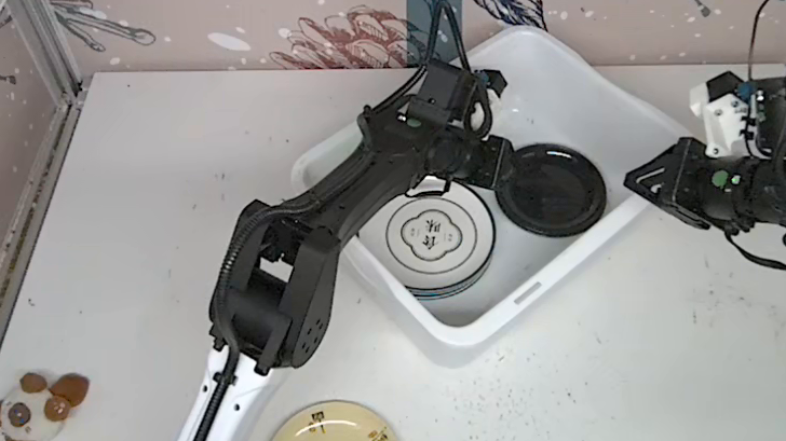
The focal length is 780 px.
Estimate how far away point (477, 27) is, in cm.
120.4
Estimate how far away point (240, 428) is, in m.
0.671
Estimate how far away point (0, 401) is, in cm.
88.3
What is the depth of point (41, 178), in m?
1.185
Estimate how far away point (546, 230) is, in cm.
103.5
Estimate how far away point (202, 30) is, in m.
1.216
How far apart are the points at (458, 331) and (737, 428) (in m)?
0.364
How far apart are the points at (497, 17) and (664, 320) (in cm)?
51.0
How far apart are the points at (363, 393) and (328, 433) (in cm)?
6.3
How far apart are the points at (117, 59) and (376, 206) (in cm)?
67.8
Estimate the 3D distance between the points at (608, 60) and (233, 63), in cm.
60.2
